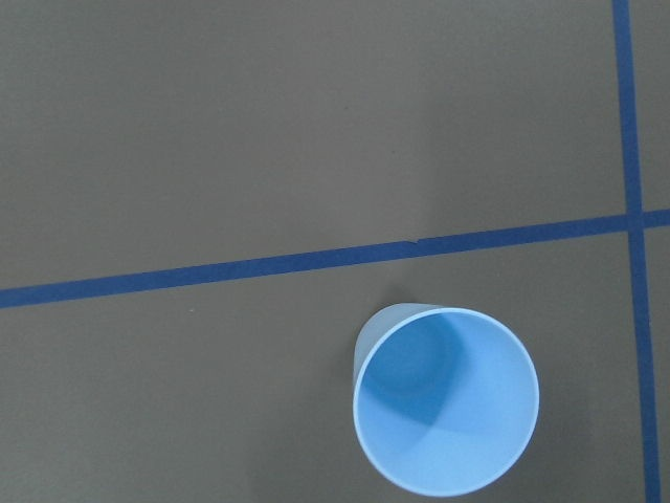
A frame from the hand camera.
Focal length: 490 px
How far away does pixel (645,58) sit from the point where this was shot in cm? A rough figure will do. Spell it out.

twenty-nine centimetres

Give the depth of pixel (549,444) relative to the camera. I need it in cm. A rough figure will do. Spell it out.

thirty centimetres

Please compare pixel (505,377) and pixel (631,201) and say which is nearer to the camera.

pixel (505,377)

Estimate depth: pixel (356,197). I need it in cm. A rough figure will do. Spell it out.

twenty-eight centimetres

distance camera pixel (63,48)
I need it in cm. A rough figure will do. Spell it out.

twenty-six centimetres

What's the distance to pixel (275,93) from the camera position in cm? A rough figure will do. Spell it out.

twenty-seven centimetres

